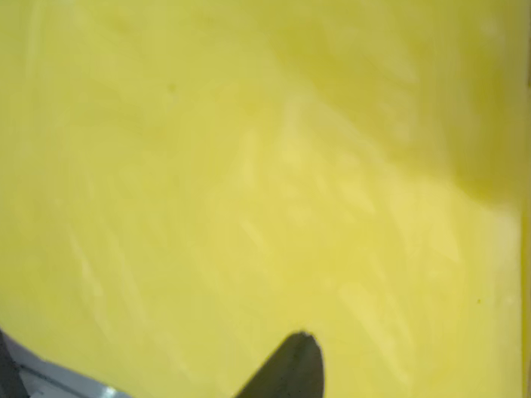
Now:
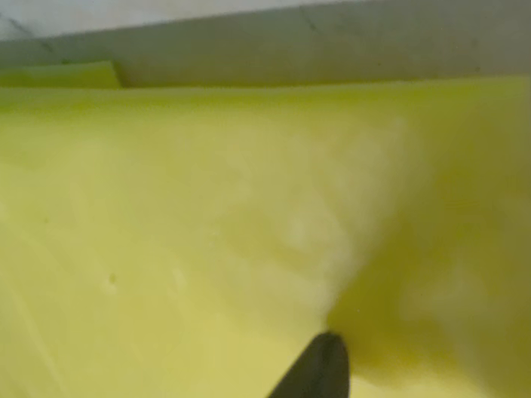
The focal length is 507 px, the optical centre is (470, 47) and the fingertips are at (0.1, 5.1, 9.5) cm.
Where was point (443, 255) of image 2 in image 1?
[448, 72]
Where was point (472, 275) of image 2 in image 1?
[467, 92]
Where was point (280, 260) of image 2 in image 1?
[322, 71]
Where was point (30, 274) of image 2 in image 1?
[90, 85]
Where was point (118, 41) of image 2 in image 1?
out of view
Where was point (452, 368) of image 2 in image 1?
[437, 169]
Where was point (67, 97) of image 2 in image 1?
out of view
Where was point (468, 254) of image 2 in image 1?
[467, 73]
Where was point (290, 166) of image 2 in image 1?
out of view
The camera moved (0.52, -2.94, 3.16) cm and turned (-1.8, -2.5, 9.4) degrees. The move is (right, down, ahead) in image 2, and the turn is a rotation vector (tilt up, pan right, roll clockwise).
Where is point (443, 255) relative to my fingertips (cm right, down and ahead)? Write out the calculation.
Same point in image 1: (448, 72)
Lens distortion: small
Corrected for the turn = (448, 72) rotated by (1.8, 2.5, -9.4) degrees = (473, 58)
Shift in y = 58 - 255 = -197 px
Pixels from centre = 58 - 47 = 11 px
Depth = (focal length · move down - pixels from centre · move ahead) / shift = (507 · (-2.94) - 11 · 3.16) / (-197) = (-1490.58 - 34.76) / (-197) = -1525.34 / (-197) = 7.7 cm
Right of the camera ≈ -0.4 cm
Down from the camera ≈ 2.9 cm
From the fingertips = (right, down, depth) - fingertips = (-0.4, 2.9, 7.7) - (0.1, 5.1, 9.5) = (-0.5, -2.2, -1.8) cm
Would the fingertips close on that exact spot? no
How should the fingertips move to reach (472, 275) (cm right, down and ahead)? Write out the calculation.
Same point in image 1: (467, 92)
Lens distortion: small
Corrected for the turn = (467, 92) rotated by (1.8, 2.5, -9.4) degrees = (495, 74)
Shift in y = 74 - 275 = -201 px
Pixels from centre = 74 - 47 = 27 px
Depth = (focal length · move down - pixels from centre · move ahead) / shift = (507 · (-2.94) - 27 · 3.16) / (-201) = (-1490.58 - 85.32) / (-201) = -1575.9 / (-201) = 7.8 cm
Right of the camera ≈ 0.0 cm
Down from the camera ≈ 3.3 cm
From the fingertips = (right, down, depth) - fingertips = (0.0, 3.3, 7.8) - (0.1, 5.1, 9.5) = (-0.1, -1.8, -1.7) cm
Would the fingertips close on that exact spot? no
